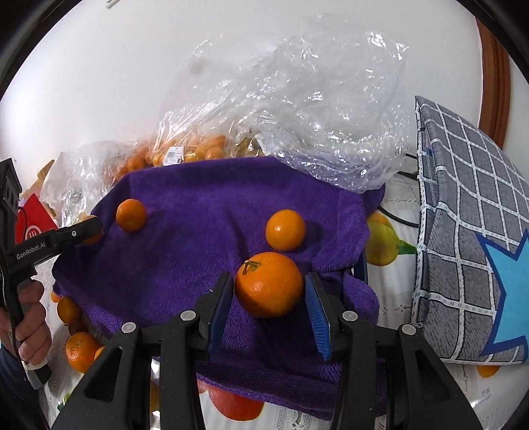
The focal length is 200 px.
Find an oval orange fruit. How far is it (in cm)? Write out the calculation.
Position in the image: (268, 281)
Opposite edges: (234, 284), (303, 284)
Span in the image = 303 - 234 = 69 px
Real span ≈ 3.8 cm
Depth = focal length × real span / span in the image = 200 × 3.8 / 69 = 11.0 cm
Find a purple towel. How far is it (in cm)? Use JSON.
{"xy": [210, 211], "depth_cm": 21.7}
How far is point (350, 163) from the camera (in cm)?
17.5
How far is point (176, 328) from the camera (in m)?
0.064
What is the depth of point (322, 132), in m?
0.209
